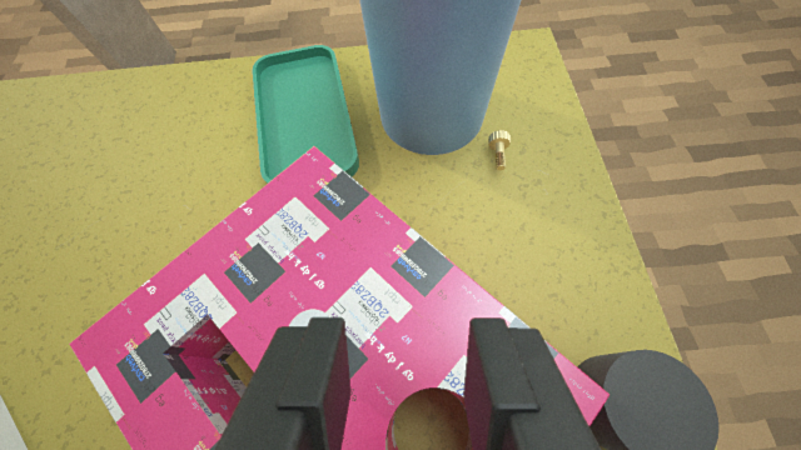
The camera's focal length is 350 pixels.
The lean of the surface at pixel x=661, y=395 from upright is 90 degrees.
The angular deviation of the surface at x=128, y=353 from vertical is 90 degrees.
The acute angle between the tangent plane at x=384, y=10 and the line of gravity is 2 degrees.
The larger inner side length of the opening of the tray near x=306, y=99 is 0.118 meters.
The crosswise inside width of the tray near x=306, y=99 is 0.059 meters.
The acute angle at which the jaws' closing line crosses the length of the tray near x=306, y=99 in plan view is 76 degrees.
